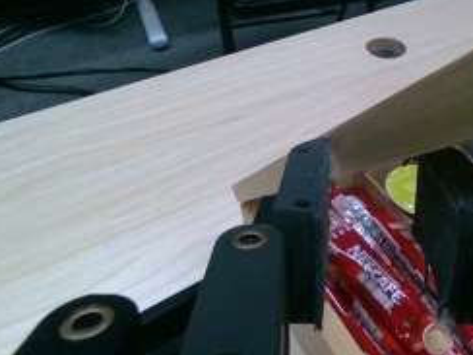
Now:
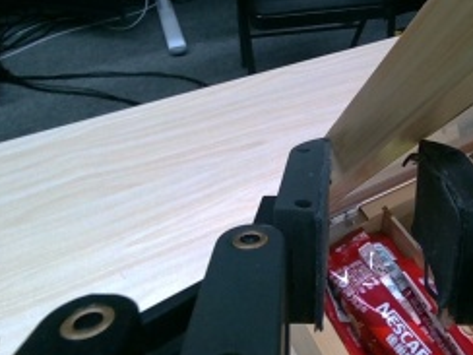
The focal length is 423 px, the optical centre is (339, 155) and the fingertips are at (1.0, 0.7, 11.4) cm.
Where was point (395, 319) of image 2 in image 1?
[365, 259]
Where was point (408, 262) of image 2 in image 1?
[379, 211]
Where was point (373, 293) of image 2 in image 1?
[344, 238]
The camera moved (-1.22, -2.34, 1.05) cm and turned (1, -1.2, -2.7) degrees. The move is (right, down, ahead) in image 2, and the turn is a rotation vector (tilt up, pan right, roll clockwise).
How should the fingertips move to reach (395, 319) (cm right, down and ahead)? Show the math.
Match in image 1: (365, 259)
Lens distortion: small
Corrected for the turn = (365, 259) rotated by (-1, 1.2, 2.7) degrees = (369, 268)
Disparity in y = 268 - 319 = -51 px
Pixels from centre = 268 - 155 = 113 px
Depth = (focal length * move down - pixels from centre * move ahead) / disparity = (423 * (-2.34) - 113 * 1.05) / (-51) = (-989.82 - 118.65) / (-51) = -1108.47 / (-51) = 21.7 cm
Right of the camera = (x - centre x) * depth / focal length = (395 - 339) * 21.7 / 423 = 2.9 cm
Down from the camera = (y - centre y) * depth / focal length = (319 - 155) * 21.7 / 423 = 8.4 cm
From the fingertips = (right, down, depth) - fingertips = (2.9, 8.4, 21.7) - (1.0, 0.7, 11.4) = (1.9, 7.7, 10.3) cm
Is that point where the fingertips would close? no
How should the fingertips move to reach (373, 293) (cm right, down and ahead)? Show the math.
Match in image 1: (344, 238)
Lens distortion: small
Corrected for the turn = (344, 238) rotated by (-1, 1.2, 2.7) degrees = (349, 246)
Disparity in y = 246 - 293 = -47 px
Pixels from centre = 246 - 155 = 91 px
Depth = (focal length * move down - pixels from centre * move ahead) / disparity = (423 * (-2.34) - 91 * 1.05) / (-47) = (-989.82 - 95.55) / (-47) = -1085.37 / (-47) = 23.1 cm
Right of the camera = (x - centre x) * depth / focal length = (373 - 339) * 23.1 / 423 = 1.9 cm
Down from the camera = (y - centre y) * depth / focal length = (293 - 155) * 23.1 / 423 = 7.5 cm
From the fingertips = (right, down, depth) - fingertips = (1.9, 7.5, 23.1) - (1.0, 0.7, 11.4) = (0.9, 6.8, 11.7) cm
Is that point where the fingertips would close? no
